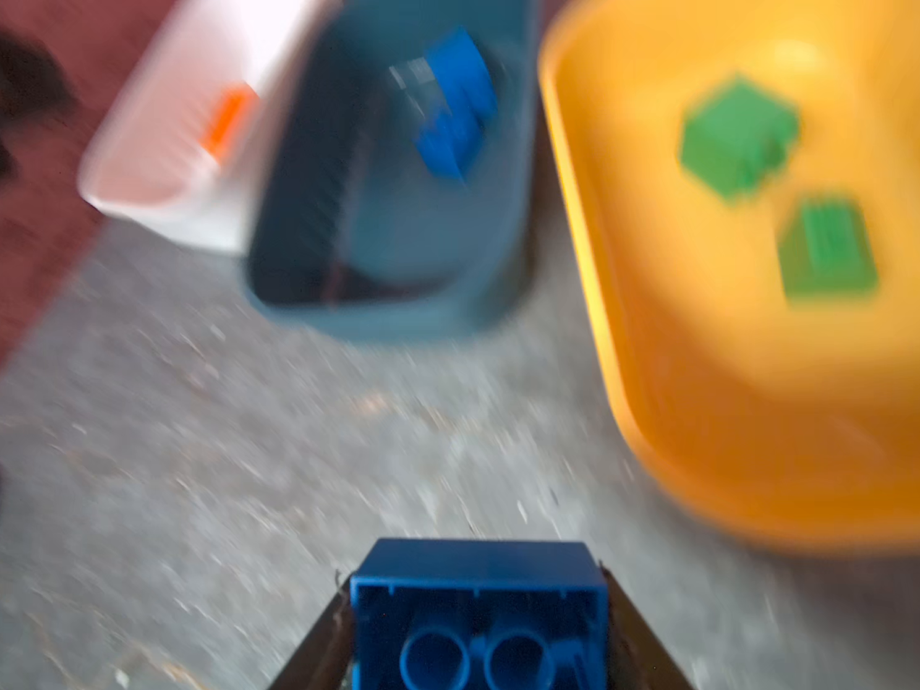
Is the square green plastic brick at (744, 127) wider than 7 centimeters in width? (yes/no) no
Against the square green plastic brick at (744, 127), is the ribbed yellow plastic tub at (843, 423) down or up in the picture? down
